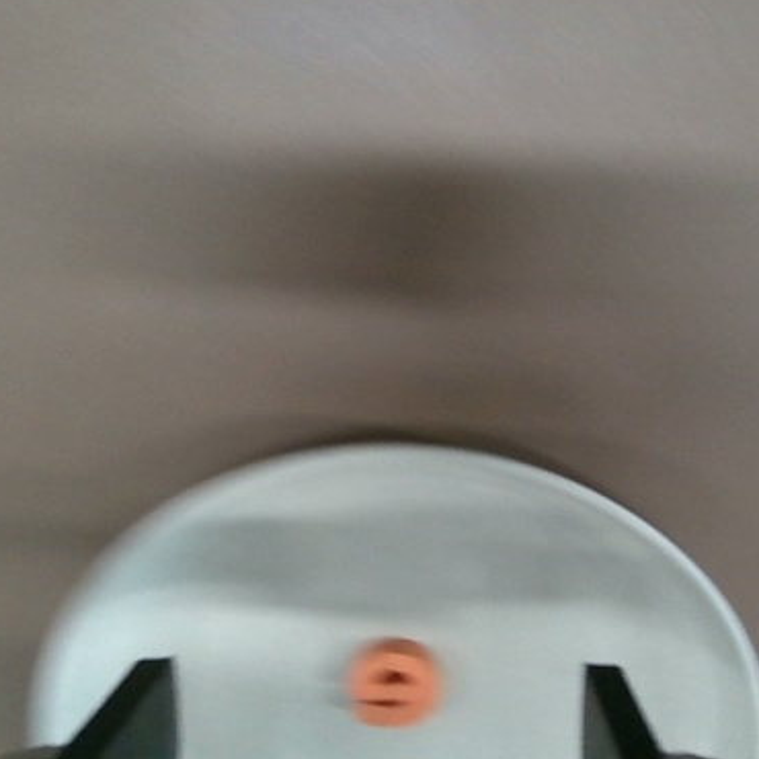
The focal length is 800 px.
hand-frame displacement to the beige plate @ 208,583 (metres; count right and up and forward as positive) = (-0.052, 0.003, 0.055)
